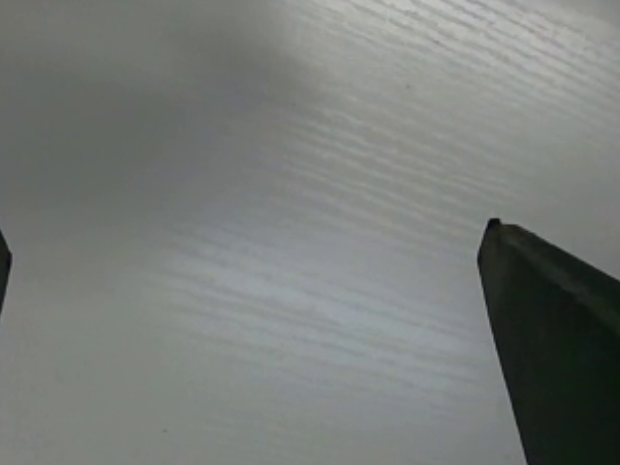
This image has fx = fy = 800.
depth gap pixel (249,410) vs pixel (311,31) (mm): 47
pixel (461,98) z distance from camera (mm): 218
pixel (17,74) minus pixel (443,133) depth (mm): -32
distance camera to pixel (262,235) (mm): 223
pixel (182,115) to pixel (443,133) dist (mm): 72
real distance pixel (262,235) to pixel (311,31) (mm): 58
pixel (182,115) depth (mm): 203
